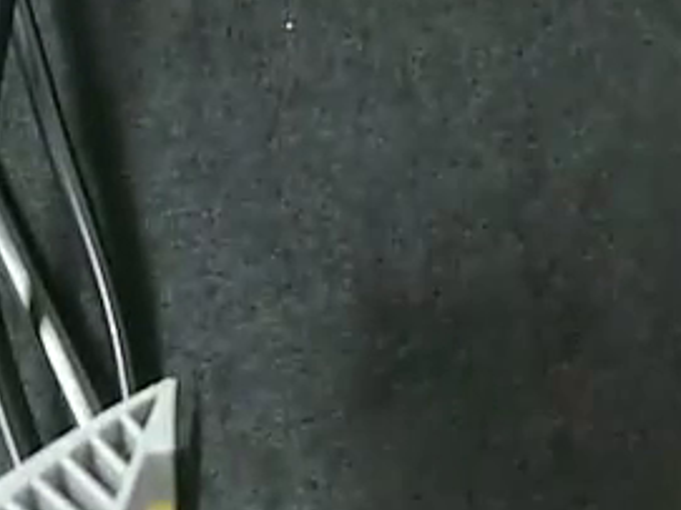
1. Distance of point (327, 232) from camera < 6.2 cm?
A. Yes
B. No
B. No
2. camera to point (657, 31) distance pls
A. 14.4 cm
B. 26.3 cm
A. 14.4 cm
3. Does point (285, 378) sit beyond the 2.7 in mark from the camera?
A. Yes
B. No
A. Yes
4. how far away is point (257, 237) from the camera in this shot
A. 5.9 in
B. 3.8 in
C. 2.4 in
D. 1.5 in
A. 5.9 in
